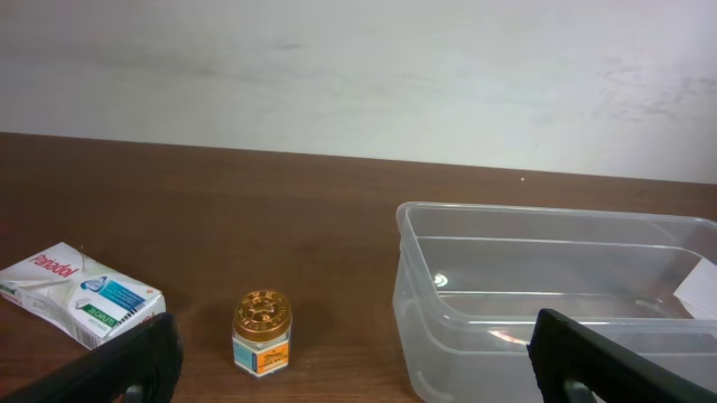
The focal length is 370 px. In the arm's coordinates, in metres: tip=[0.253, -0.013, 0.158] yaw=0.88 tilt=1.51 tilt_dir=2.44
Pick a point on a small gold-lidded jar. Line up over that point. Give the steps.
Small gold-lidded jar: at (261, 331)
Going straight down, the gripper lands: below the image
Gap right in the image ≈ -0.049 m
Gap up in the image ≈ 0.098 m
Image right, in the arm's axes = (cos(yaw), sin(yaw)) = (cos(0.88), sin(0.88)) = (0.637, 0.771)
Image up, in the arm's axes = (-sin(yaw), cos(yaw)) = (-0.771, 0.637)
Move = gap right * image right + gap up * image up = -0.049 * (0.637, 0.771) + 0.098 * (-0.771, 0.637) = (-0.107, 0.025) m
Goal = tip + move = (0.253, -0.013) + (-0.107, 0.025) = (0.146, 0.012) m
Distance to move = sqrt((-0.107)^2 + 0.025^2) = 0.110 m
Lined up before moving (within 0.02 m)? 0.110 >= 0.02, so no
